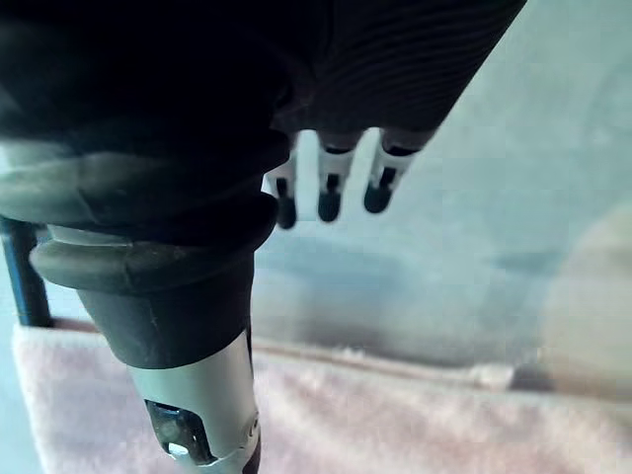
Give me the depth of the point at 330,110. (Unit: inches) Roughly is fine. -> It's roughly 3 in from the lens.
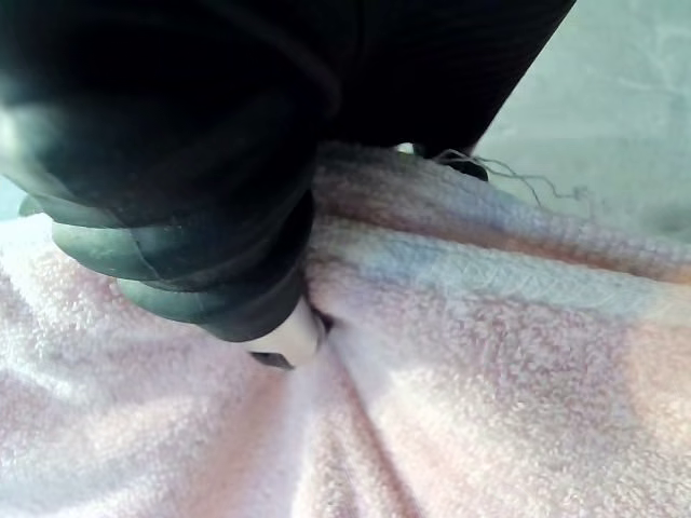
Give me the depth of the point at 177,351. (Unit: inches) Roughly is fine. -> It's roughly 4 in from the lens.
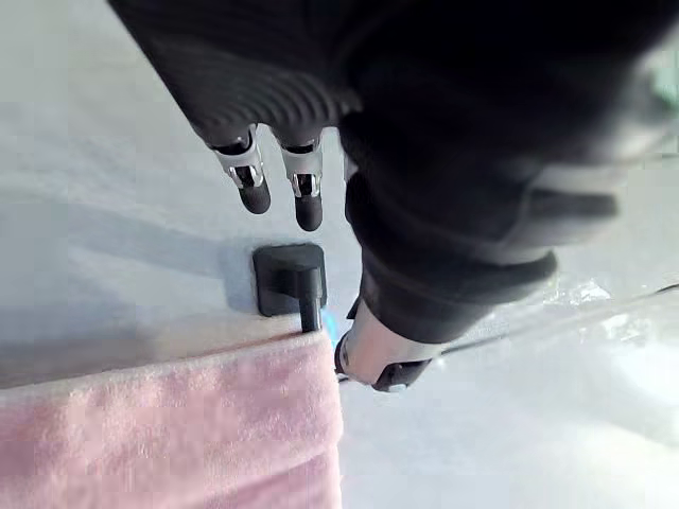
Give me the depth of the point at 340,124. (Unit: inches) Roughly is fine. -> It's roughly 3 in from the lens.
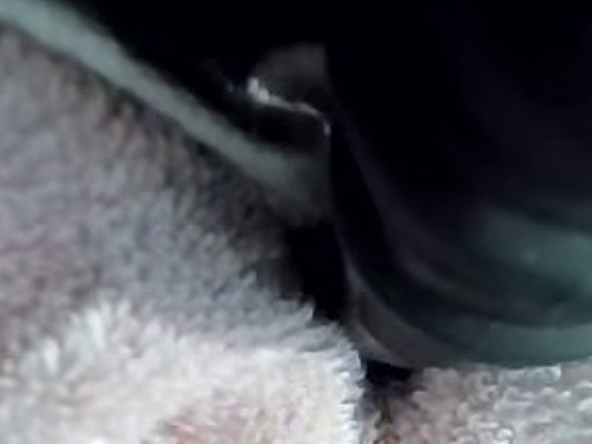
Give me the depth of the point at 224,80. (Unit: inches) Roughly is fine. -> It's roughly 3 in from the lens.
